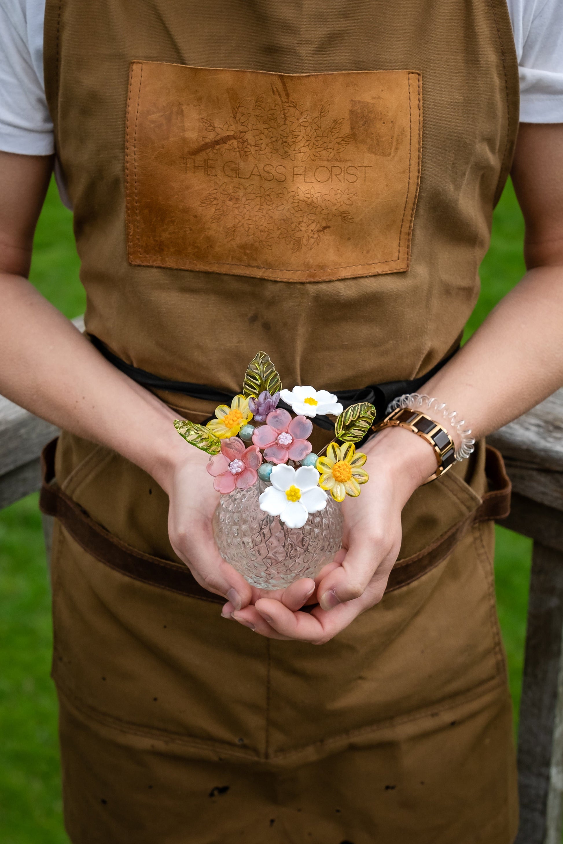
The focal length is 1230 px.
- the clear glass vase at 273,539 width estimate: 0.087 m
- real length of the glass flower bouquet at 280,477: 0.151 m
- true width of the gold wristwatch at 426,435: 0.058 m
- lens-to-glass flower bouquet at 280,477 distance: 0.766 m
